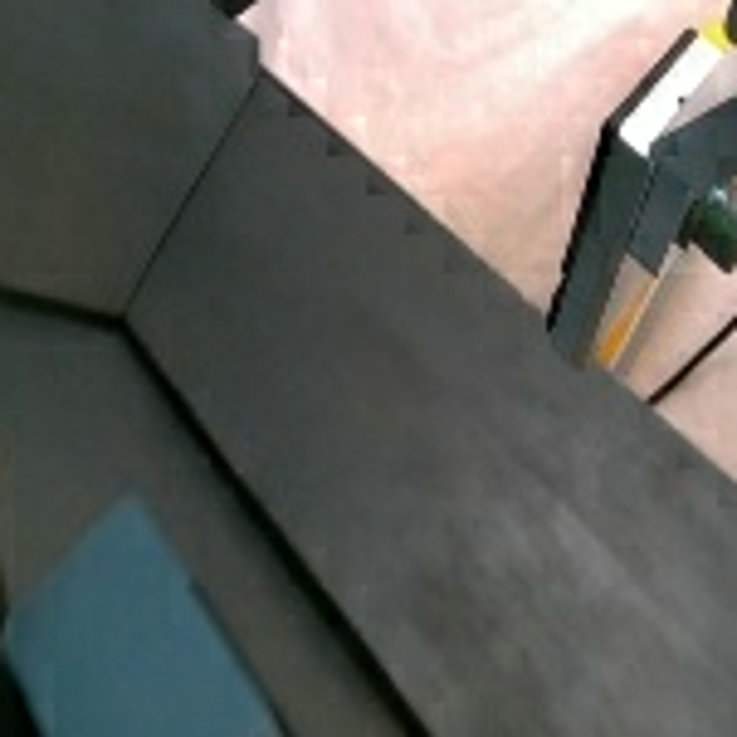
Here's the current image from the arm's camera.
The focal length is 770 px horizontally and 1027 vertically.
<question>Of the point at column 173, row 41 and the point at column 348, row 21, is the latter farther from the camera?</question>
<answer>Yes</answer>
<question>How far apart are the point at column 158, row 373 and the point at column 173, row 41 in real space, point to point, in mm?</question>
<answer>189</answer>
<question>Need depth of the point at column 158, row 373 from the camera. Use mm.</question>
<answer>456</answer>
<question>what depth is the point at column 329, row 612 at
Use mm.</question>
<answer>384</answer>
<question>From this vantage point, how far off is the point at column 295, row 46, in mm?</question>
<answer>711</answer>
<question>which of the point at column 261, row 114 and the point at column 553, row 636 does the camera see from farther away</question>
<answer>point at column 261, row 114</answer>
